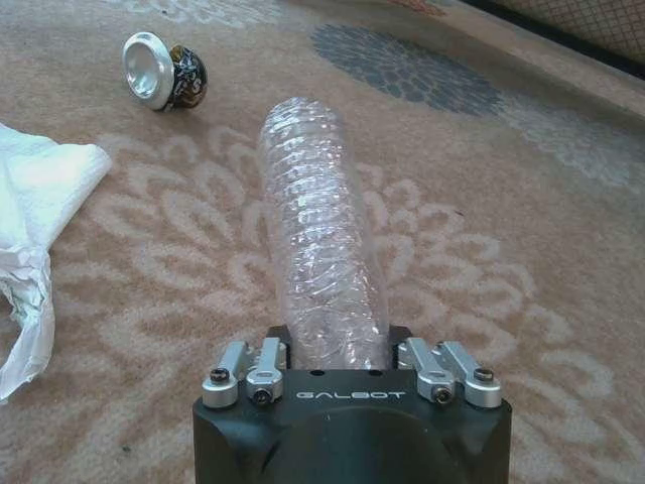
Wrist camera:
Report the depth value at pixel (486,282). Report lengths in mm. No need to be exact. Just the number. 318
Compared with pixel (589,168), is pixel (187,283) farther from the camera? No
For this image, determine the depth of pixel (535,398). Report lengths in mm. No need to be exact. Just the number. 246
